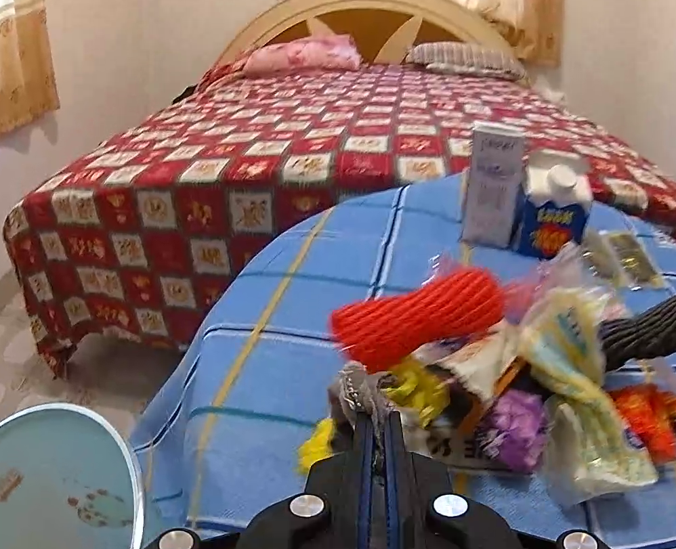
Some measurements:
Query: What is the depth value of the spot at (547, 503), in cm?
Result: About 18.9 cm
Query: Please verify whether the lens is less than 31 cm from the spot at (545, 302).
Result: Yes
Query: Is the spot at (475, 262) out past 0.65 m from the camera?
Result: No
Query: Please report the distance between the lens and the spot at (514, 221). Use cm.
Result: About 41.6 cm
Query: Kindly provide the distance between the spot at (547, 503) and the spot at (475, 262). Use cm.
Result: About 25.1 cm
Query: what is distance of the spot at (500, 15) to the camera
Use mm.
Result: About 2059 mm
